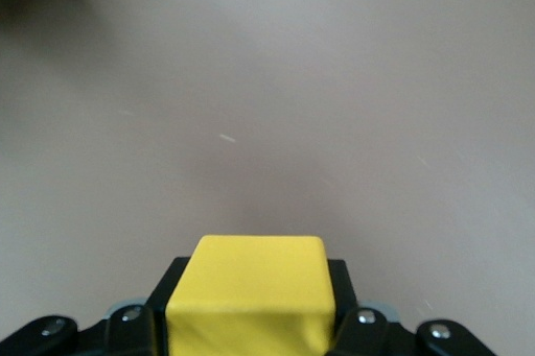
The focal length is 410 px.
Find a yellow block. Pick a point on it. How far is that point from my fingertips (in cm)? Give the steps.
Where the fingertips would meet: at (262, 281), depth ≈ 16.4 cm
Yellow block: at (250, 310), depth ≈ 12.6 cm
Ahead = object depth − fingertip depth = 12.6 − 16.4 = -3.8 cm
Right of the fingertips ≈ -0.1 cm
Down from the fingertips ≈ -0.4 cm
Distance = √(ahead² + right² + down²) = √((-3.8)² + (-0.1)² + (-0.4)²) = 3.8 cm
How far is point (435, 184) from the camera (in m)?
0.394
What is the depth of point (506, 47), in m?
0.374
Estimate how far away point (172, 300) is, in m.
0.127
